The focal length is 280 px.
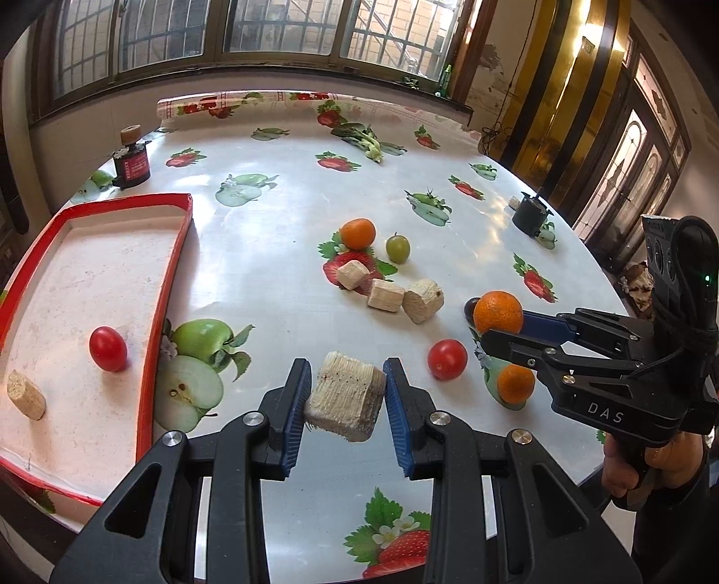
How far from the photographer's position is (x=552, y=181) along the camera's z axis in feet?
3.686

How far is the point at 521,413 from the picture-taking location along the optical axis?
0.624 feet

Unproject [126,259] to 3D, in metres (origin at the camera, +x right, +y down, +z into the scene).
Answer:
(-0.216, -0.035, 0.210)

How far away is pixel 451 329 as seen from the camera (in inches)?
9.36

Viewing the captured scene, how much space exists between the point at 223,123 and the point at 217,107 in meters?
0.070

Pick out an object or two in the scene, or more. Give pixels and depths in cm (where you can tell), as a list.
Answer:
- pale chunk (26, 394)
- red tomato (108, 348)
- red-rimmed tray (166, 288): 18.3 cm
- green plum (398, 248): 27.3 cm

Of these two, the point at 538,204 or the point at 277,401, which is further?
the point at 538,204

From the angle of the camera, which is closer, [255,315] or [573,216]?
[255,315]

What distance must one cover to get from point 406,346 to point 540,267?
30.7 cm

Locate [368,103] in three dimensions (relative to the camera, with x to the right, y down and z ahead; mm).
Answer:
(58, -474, 566)

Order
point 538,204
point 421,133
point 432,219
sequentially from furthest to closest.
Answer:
1. point 421,133
2. point 538,204
3. point 432,219

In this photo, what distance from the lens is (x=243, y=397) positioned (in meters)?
0.165

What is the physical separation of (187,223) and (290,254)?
0.112 metres

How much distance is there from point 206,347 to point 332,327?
3.87 inches

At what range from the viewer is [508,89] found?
101.8cm

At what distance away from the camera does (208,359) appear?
17.6 centimetres

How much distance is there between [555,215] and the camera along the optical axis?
43.2 centimetres

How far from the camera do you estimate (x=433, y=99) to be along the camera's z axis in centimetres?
112.1
